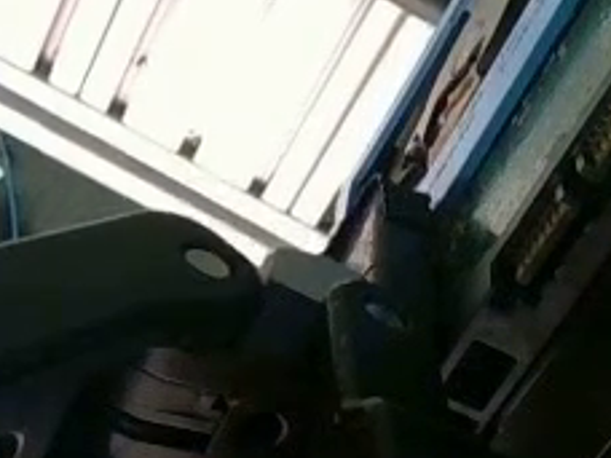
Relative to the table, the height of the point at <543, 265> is 15.9 inches.
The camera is 20.1 inches above the table.
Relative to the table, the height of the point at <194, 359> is 16.6 inches.
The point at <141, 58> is 0.0 inches above the table.
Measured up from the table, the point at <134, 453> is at 16.8 inches.
